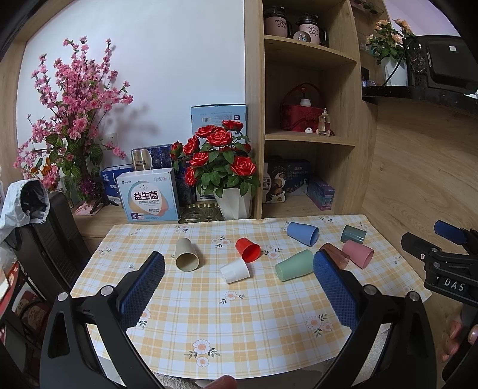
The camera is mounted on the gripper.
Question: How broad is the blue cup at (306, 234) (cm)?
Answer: That'd be about 6.5 cm.

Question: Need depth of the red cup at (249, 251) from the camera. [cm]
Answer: It's 57.6 cm away.

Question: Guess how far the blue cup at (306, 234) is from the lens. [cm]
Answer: 59.6 cm from the camera.

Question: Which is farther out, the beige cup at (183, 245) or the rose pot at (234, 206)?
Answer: My answer is the rose pot.

